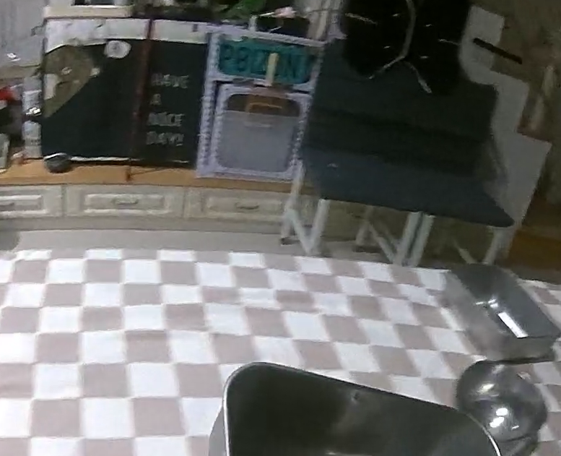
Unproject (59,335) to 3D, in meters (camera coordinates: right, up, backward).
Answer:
(-0.195, -0.089, -0.442)

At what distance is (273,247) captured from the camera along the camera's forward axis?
2.197m

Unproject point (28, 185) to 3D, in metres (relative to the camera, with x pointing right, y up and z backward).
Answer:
(-0.960, 0.207, -1.948)

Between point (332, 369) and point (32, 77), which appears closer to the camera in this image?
point (332, 369)

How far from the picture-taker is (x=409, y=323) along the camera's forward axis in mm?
563

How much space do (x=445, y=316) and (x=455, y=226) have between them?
1826mm

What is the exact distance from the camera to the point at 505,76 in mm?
2137

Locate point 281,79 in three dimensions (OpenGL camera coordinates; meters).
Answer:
(0.013, 0.566, -2.001)

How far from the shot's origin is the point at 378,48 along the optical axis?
1953 millimetres

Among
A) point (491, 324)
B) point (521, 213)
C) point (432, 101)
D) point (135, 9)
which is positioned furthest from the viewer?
point (521, 213)

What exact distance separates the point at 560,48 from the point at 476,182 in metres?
0.801

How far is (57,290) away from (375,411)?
1.276ft

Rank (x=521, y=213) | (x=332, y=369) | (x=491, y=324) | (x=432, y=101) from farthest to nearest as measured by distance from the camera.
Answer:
(x=521, y=213)
(x=432, y=101)
(x=491, y=324)
(x=332, y=369)

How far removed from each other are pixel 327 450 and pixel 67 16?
1.975 meters

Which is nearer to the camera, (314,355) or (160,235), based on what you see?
(314,355)

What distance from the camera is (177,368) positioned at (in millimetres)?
435

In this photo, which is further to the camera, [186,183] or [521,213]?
[521,213]

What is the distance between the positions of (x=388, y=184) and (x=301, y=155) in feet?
1.109

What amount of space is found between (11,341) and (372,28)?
5.965 feet

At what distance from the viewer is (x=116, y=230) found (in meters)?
2.117

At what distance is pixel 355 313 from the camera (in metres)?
0.558

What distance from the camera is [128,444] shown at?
1.154ft

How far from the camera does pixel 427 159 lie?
7.124 ft
